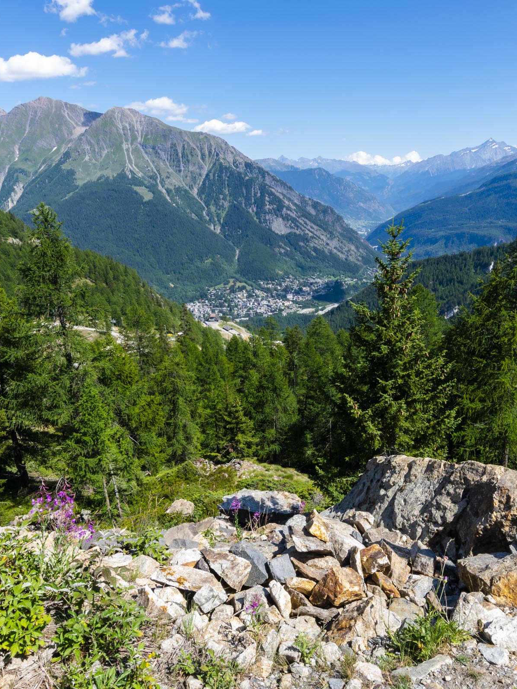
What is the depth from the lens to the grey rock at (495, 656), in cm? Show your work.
Opposite edges: (478, 650), (509, 655)
Actual size across the line of sight ≈ 35.2 cm
Size in the image = sqrt((509 - 478)^2 + (655 - 650)^2) = 31 px
Focal length ≈ 420 px
Depth = focal length * actual size / size in the image = 420 * 35.2 / 31 = 476.9 cm
